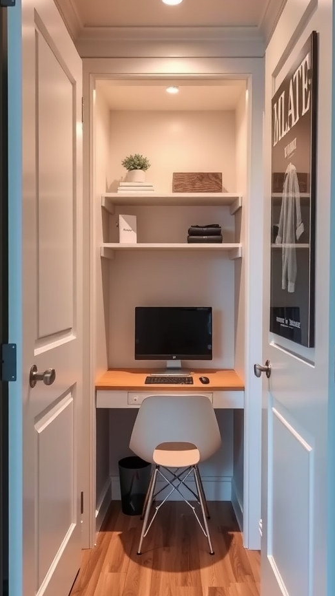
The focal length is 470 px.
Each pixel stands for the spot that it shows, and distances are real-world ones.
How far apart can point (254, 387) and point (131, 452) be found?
1113mm

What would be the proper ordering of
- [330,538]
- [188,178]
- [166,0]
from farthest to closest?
1. [188,178]
2. [166,0]
3. [330,538]

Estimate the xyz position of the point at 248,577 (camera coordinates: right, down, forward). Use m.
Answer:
(0.38, 1.30, 2.19)

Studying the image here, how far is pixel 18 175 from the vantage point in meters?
1.30

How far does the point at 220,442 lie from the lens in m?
2.38

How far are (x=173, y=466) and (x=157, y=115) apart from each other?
218 centimetres

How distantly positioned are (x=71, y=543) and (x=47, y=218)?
1.35 meters

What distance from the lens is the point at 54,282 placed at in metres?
1.71

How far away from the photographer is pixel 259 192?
97.1 inches

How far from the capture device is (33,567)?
1452 mm

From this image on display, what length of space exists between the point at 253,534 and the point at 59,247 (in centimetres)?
180

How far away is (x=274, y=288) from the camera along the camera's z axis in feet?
5.78

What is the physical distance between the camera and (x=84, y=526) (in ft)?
7.99

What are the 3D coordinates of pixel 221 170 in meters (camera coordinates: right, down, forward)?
(0.35, -0.83, 3.08)

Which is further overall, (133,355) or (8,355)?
(133,355)

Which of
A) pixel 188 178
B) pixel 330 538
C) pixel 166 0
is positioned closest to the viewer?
pixel 330 538

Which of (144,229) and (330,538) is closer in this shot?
(330,538)

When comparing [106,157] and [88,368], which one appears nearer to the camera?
[88,368]

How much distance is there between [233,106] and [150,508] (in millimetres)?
2462

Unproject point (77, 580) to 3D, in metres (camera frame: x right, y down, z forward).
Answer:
(-0.42, 1.31, 2.18)

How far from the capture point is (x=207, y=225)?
9.77ft

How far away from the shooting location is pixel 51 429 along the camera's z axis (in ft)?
5.48

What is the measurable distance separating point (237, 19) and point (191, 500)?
277 centimetres
